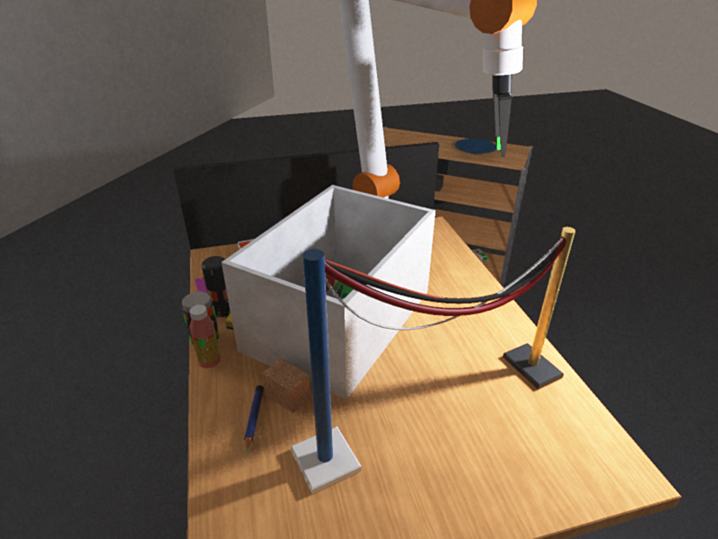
<question>What depth would a depth sensor at the camera report for the box located at (286, 384)? A rough figure will do.</question>
<answer>89 cm</answer>
<question>What's the z-distance of point (127, 337) from the camera? A rough figure will do.</question>
<answer>243 cm</answer>
<question>How far does the camera sit from the bottle located at (204, 337)? A rough figure will do.</question>
<answer>96 cm</answer>
<question>Guess how far the can located at (216, 285) is from the lens. A rough figure will do.</question>
<answer>108 cm</answer>
<question>Please tell me the depth of the marker located at (253, 416) as seen from the camera. A rough figure will do.</question>
<answer>88 cm</answer>
<question>Depth-wise, which is further back, point (450, 313) or point (345, 28)?</question>
<answer>point (345, 28)</answer>
<question>What depth would a depth sensor at the camera report for point (76, 453)? A rough figure will do.</question>
<answer>190 cm</answer>
<question>Relative to the camera, is point (1, 406) nearer than point (365, 337)? Return a boolean.</question>
<answer>false</answer>
